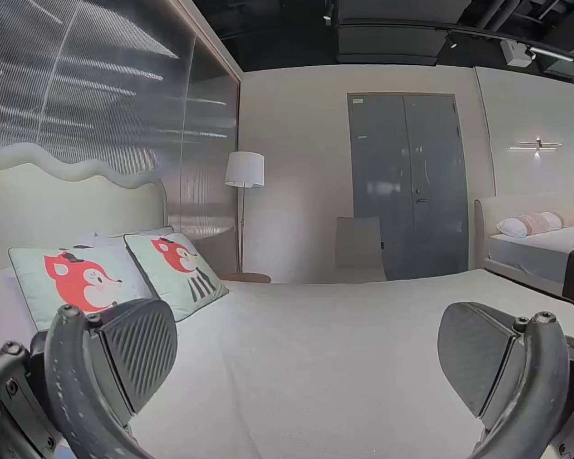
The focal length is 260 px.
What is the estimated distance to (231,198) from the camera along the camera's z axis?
9.401 ft

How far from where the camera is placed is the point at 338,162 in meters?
2.849

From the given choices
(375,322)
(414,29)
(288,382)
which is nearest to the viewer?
(288,382)

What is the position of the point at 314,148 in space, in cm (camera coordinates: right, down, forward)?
(31.8, -93.9, 288.3)

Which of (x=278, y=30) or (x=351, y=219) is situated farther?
(x=278, y=30)

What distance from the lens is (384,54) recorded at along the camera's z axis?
247.1cm

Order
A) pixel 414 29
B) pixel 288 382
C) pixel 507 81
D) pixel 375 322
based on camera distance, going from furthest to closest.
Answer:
pixel 507 81 → pixel 414 29 → pixel 375 322 → pixel 288 382

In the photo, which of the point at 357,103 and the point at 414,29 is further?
the point at 357,103

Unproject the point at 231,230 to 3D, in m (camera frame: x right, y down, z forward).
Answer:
(-0.615, 0.022, 2.825)

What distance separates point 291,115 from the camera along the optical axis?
9.536ft

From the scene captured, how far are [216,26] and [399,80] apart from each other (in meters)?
2.837

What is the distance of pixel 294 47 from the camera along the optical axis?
2826 millimetres

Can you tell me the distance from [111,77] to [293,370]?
61.97 inches

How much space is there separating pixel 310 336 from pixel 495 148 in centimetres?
331.6

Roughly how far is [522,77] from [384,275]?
12.139 ft

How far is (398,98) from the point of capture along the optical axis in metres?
2.654

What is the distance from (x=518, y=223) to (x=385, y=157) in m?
1.748

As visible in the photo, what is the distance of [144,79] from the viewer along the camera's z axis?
131.5cm

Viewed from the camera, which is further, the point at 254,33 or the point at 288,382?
the point at 254,33

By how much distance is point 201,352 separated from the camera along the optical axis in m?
0.708

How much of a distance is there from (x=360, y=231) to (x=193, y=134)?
1.633 metres

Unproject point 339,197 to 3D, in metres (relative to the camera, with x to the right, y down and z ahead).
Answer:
(0.593, -0.358, 2.876)

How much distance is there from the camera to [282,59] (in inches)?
113.16
